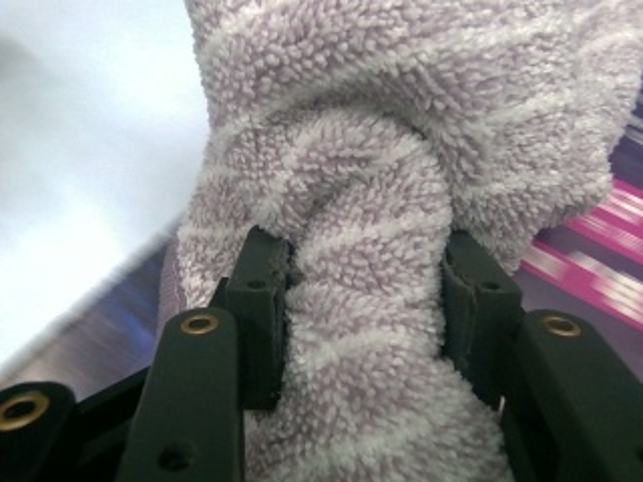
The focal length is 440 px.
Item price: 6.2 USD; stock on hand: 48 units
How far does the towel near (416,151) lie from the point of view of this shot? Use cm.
8.2

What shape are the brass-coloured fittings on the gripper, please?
Round, like rings.

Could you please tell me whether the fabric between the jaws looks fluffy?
Yes, the fabric looks fluffy.

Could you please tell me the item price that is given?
6.2 USD

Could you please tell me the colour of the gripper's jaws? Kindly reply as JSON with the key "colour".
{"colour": "black"}

